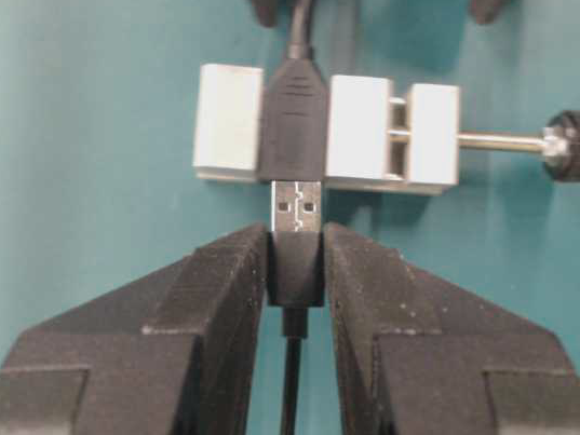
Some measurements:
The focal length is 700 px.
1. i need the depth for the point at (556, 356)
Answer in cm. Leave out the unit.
7.8
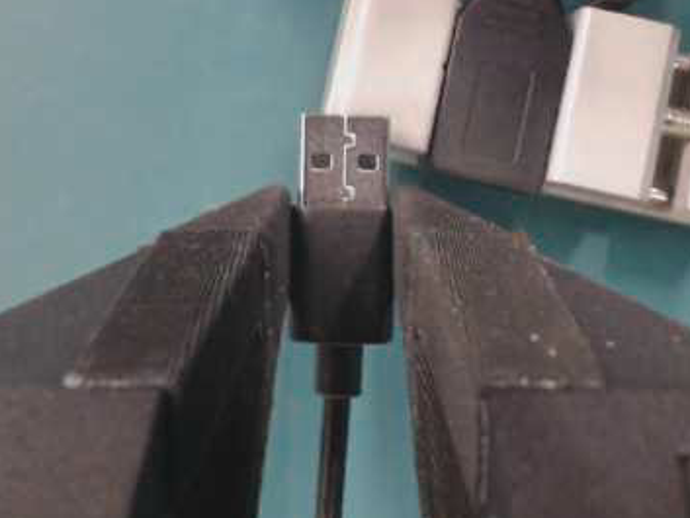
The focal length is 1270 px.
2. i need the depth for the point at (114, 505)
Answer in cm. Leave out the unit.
7.2
